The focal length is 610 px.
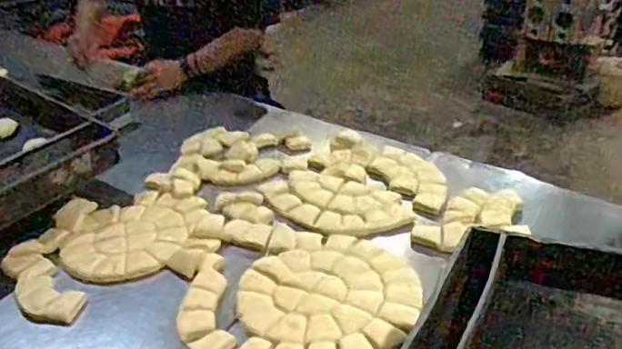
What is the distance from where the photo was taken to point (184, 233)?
40.36 inches

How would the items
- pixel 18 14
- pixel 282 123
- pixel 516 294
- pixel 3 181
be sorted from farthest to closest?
pixel 18 14 → pixel 282 123 → pixel 3 181 → pixel 516 294

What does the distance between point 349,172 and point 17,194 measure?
0.60m

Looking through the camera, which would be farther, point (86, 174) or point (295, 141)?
point (295, 141)

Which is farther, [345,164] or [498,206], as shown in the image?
[345,164]

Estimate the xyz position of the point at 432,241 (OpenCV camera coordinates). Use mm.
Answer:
(199, 109, 996)

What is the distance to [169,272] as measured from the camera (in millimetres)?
944

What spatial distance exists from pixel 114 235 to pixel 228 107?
2.276ft

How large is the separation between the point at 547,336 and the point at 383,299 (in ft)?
0.92

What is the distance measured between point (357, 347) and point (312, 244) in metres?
0.23

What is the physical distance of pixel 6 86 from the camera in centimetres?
126.9

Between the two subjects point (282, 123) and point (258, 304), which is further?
point (282, 123)

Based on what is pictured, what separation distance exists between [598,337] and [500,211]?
0.43m

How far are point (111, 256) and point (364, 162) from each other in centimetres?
51.6

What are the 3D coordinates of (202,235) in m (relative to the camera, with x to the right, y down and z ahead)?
(-0.180, 0.102, 1.008)

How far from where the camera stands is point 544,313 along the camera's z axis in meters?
0.66

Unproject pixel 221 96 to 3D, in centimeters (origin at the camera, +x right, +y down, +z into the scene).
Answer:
(-24.3, -21.1, 165.2)

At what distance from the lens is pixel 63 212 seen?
1084 millimetres

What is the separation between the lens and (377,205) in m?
1.09

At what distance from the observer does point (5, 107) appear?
1.26 meters

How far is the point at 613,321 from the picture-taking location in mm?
641

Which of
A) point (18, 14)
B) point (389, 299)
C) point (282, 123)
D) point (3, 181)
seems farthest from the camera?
point (18, 14)

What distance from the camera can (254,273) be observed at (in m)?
0.93
